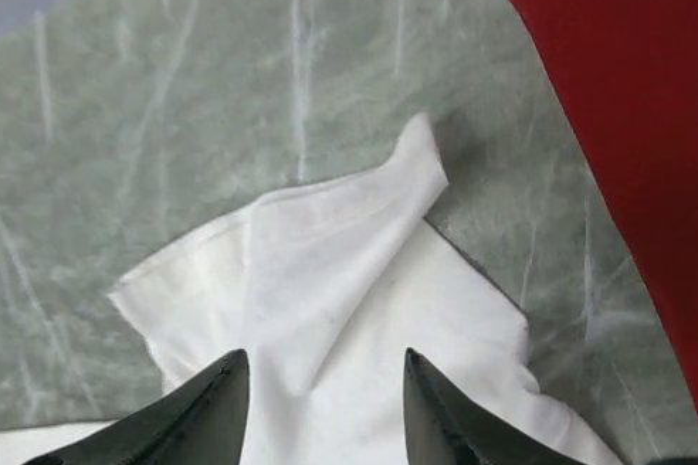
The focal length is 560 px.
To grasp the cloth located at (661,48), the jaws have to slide right.
